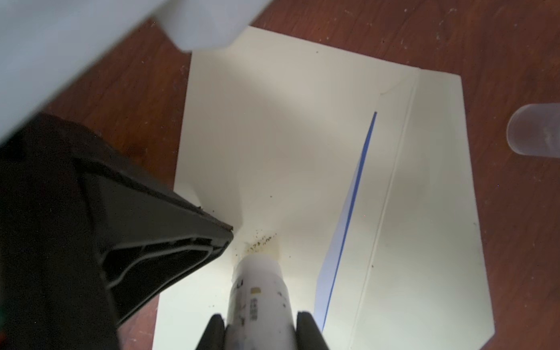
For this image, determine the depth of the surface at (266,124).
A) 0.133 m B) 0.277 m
A
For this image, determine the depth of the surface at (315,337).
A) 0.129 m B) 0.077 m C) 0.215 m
B
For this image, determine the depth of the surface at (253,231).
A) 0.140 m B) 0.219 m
A
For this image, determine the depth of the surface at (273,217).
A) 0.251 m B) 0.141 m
B
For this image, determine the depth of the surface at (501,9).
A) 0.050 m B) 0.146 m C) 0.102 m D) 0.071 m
B
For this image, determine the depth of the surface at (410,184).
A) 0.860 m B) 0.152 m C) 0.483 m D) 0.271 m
B
